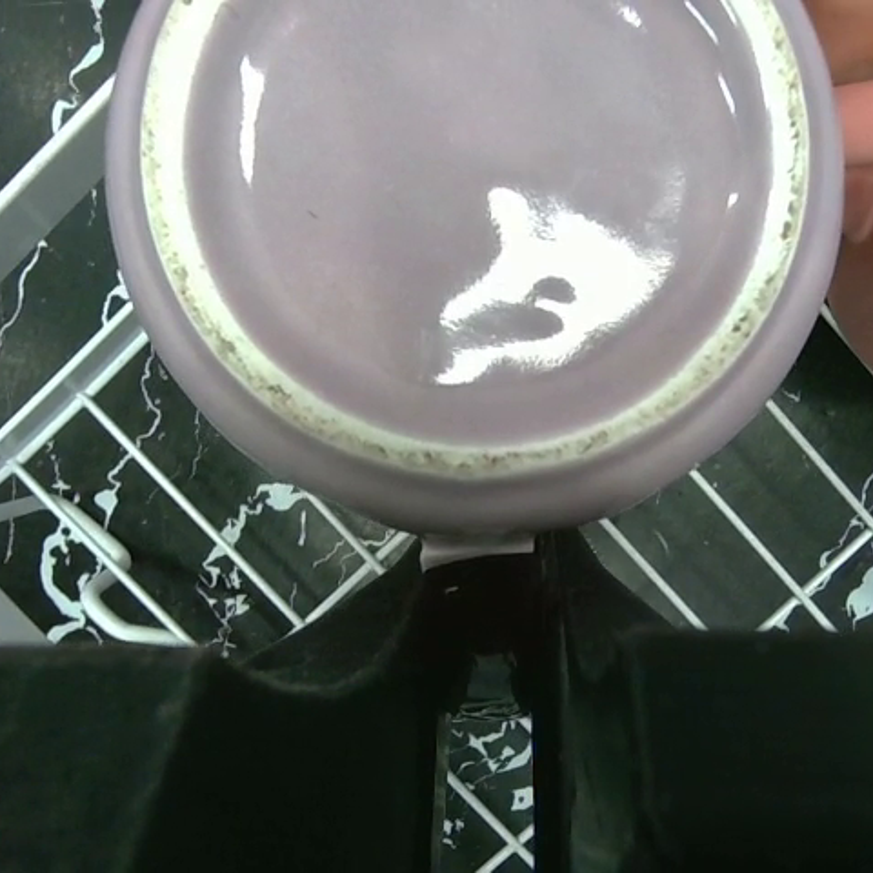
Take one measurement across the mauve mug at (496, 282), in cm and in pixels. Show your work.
True size: about 8.1 cm
Endpoints: (126, 282), (828, 282)
Size in pixels = 828 - 126 = 702 px
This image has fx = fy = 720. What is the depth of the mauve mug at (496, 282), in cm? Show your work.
Depth = focal length * true size / size in pixels = 720 * 8.1 / 702 = 8.3 cm
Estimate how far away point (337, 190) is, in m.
0.08
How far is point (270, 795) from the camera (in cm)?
3.8
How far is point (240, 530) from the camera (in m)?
0.23
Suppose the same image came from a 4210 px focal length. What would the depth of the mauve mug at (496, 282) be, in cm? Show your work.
Depth = focal length * true size / size in pixels = 4210 * 8.1 / 702 = 48.6 cm
